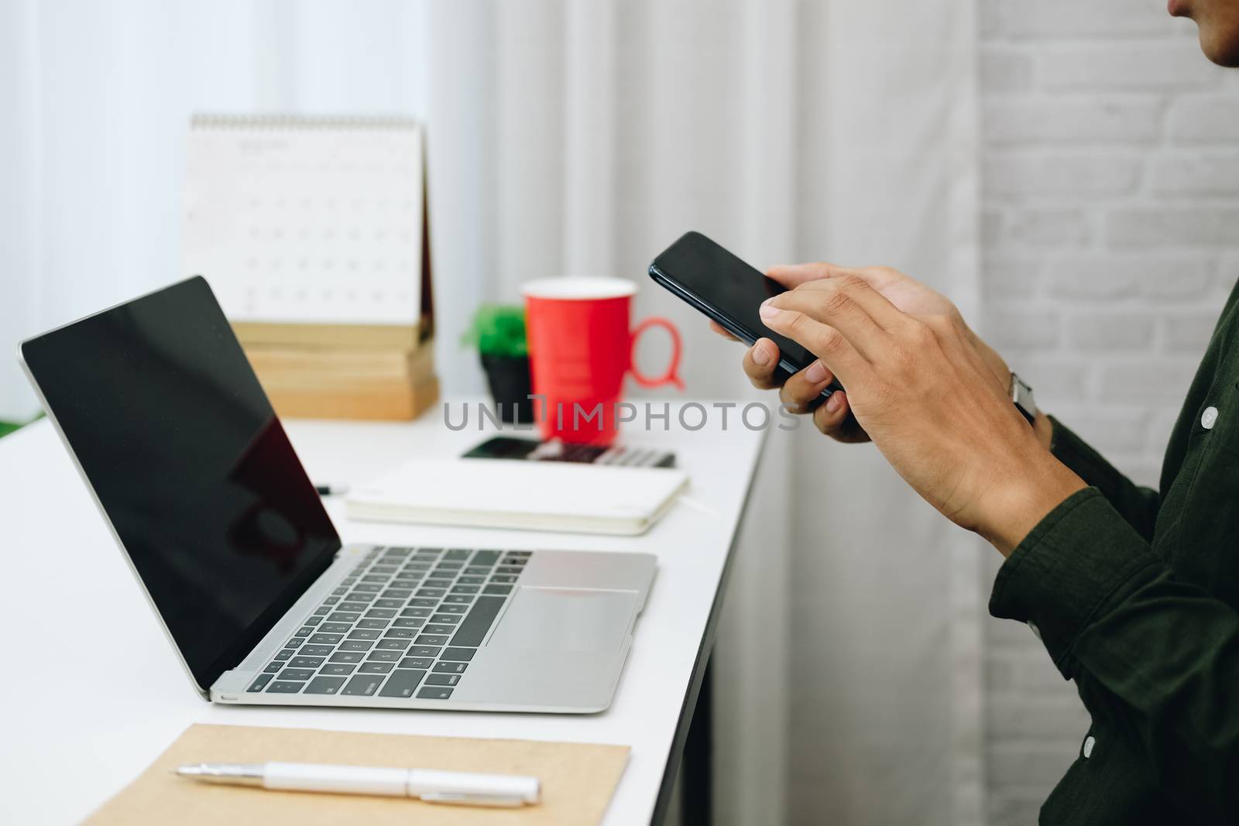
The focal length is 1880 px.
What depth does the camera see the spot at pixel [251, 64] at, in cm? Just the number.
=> 137.6
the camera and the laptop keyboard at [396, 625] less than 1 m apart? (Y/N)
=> Y
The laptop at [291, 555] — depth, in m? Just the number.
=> 0.859
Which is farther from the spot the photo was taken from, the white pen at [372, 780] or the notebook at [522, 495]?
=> notebook
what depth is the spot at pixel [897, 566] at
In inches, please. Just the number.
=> 54.5
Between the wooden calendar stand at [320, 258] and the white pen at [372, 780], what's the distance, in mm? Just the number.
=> 545
